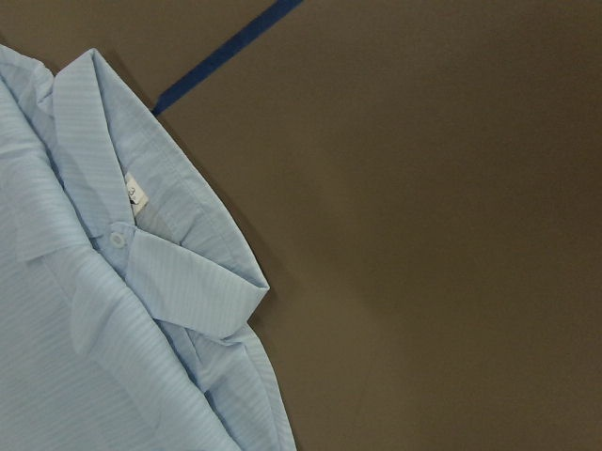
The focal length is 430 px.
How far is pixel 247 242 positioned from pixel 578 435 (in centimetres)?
20.9

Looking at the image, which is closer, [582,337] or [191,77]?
[582,337]

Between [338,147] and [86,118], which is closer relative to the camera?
[338,147]

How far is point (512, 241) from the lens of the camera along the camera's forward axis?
22.8 cm

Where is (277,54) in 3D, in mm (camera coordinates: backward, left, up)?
(-256, 14, 100)

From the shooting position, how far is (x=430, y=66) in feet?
0.758

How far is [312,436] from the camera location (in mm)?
272

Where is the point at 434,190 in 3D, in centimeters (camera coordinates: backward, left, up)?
(-23.8, -7.2, 1.9)

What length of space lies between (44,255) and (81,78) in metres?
0.127

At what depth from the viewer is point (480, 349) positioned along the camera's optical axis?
0.238 meters

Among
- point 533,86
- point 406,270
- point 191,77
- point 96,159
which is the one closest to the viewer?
point 533,86

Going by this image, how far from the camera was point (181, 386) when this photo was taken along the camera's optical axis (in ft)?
0.932

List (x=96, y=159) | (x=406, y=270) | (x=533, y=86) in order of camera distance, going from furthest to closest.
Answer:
1. (x=96, y=159)
2. (x=406, y=270)
3. (x=533, y=86)

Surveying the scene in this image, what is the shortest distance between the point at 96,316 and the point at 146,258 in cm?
5.0

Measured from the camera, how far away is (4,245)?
33.2cm

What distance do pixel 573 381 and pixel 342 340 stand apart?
0.402 feet

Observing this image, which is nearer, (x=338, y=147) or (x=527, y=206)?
(x=527, y=206)

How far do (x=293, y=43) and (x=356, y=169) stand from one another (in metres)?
0.082

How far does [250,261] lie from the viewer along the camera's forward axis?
0.874 feet

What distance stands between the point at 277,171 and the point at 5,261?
0.231 meters

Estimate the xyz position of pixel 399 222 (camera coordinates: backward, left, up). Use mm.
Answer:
(-246, -55, 1)

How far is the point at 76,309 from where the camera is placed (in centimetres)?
29.5

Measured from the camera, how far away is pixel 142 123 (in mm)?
285
